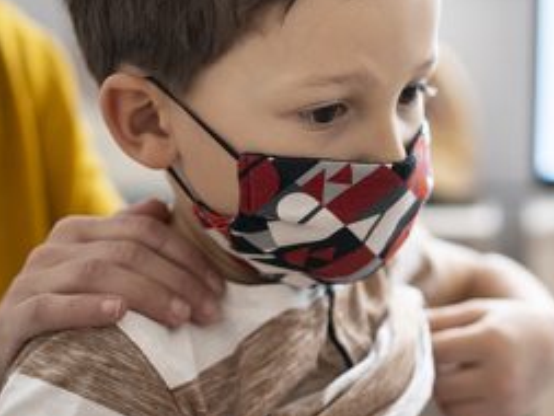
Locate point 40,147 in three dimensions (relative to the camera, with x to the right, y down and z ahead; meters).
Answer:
(-0.23, -0.06, 1.42)

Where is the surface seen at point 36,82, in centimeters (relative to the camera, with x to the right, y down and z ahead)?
(-23, -12, 144)

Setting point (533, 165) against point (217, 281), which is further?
point (533, 165)

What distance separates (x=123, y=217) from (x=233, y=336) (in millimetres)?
125

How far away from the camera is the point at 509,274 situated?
1353mm

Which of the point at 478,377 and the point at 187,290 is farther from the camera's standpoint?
the point at 478,377

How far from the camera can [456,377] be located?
119cm

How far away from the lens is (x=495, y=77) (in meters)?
3.17

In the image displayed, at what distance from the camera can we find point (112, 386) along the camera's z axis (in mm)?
920

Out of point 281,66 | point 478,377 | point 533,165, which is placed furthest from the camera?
point 533,165

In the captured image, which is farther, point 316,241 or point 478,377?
point 478,377

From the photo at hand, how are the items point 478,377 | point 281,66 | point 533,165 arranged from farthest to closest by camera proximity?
point 533,165 → point 478,377 → point 281,66

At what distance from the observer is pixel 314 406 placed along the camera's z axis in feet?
3.24

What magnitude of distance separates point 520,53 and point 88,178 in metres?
1.89

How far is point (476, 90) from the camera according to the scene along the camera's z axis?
317 centimetres

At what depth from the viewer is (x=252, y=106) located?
36.9 inches

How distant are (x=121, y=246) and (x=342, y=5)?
0.23m

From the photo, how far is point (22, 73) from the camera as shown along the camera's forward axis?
1429mm

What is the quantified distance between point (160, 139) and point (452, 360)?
342mm

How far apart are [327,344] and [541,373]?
29 centimetres

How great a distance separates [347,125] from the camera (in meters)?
0.95

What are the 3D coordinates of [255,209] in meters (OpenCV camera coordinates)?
(-0.01, 0.00, 0.94)

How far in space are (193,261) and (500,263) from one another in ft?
1.56
